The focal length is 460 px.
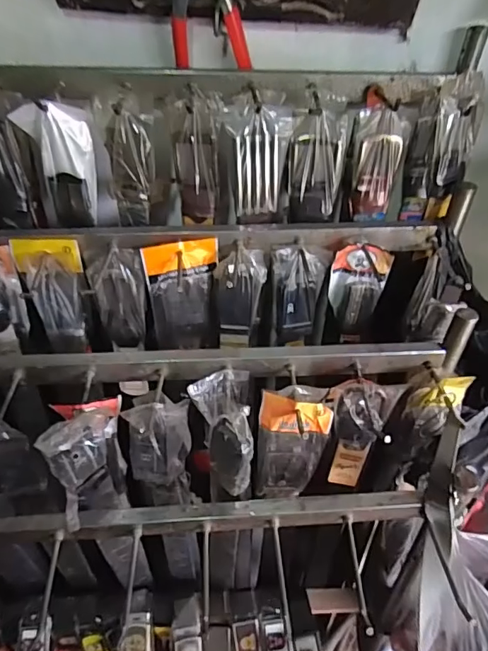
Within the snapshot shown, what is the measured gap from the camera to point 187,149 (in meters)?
0.509

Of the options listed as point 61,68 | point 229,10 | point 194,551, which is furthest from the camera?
point 194,551

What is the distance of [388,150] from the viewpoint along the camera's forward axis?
1.662 ft

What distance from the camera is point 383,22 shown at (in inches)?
19.28

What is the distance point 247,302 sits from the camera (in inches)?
20.81

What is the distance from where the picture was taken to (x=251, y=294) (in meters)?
0.525

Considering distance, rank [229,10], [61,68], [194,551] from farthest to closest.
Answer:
[194,551] → [61,68] → [229,10]

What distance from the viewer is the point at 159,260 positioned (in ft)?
1.643

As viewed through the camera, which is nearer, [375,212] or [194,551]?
[375,212]

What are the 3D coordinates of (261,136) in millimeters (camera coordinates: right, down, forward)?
(18, -195, 474)

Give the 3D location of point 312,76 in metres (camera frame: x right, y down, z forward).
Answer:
(0.078, -0.284, 0.525)

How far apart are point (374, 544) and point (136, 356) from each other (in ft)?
1.662

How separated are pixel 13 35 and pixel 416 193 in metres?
0.512

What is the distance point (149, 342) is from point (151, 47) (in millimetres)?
344

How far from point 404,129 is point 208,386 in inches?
13.70

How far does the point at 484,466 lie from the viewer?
1.863ft

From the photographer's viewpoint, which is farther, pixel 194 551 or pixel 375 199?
pixel 194 551

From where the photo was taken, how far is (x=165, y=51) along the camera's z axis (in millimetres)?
537

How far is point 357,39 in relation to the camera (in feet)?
1.731

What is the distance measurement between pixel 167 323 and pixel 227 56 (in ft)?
1.048

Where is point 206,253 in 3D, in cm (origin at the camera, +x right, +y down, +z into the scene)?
(-4.2, -8.1, 51.7)

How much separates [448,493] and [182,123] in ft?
1.490

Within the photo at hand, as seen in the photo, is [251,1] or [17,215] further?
[17,215]
